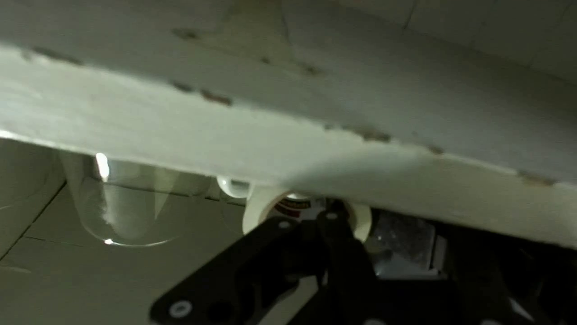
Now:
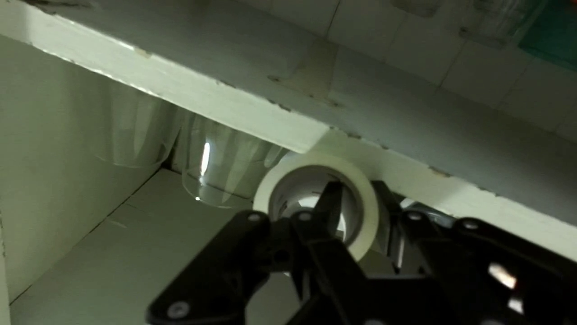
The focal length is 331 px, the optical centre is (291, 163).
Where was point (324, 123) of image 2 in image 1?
[310, 119]
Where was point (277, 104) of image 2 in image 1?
[196, 93]
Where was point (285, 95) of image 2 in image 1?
[215, 67]
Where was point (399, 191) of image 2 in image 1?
[458, 218]
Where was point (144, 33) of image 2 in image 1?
out of view
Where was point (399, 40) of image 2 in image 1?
out of view
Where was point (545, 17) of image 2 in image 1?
out of view
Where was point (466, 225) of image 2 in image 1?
on the gripper
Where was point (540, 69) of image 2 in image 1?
out of view
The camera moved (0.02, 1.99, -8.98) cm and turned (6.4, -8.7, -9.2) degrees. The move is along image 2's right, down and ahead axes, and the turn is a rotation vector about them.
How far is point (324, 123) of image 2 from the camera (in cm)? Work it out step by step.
Match in image 1: (310, 119)
Lens distortion: small
With the camera's turn undone = (310, 119) rotated by (-6.4, 8.7, 9.2) degrees = (365, 163)
Shift in x = 365 - 324 = 41 px
Pixels from centre = 365 - 291 = 74 px
Depth = (focal length * move right - pixels from centre * move ahead) / shift = (331 * 0.02 - 74 * (-8.98)) / 41 = (6.62 - (-664.52)) / 41 = 671.14 / 41 = 16.4 cm
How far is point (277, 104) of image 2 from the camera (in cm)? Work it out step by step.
Match in image 1: (196, 93)
Lens distortion: small
With the camera's turn undone = (196, 93) rotated by (-6.4, 8.7, 9.2) degrees = (258, 123)
Shift in x = 258 - 277 = -19 px
Pixels from centre = 258 - 291 = -33 px
Depth = (focal length * move right - pixels from centre * move ahead) / shift = (331 * 0.02 - (-33) * (-8.98)) / (-19) = (6.62 - 296.34) / (-19) = -289.72 / (-19) = 15.2 cm
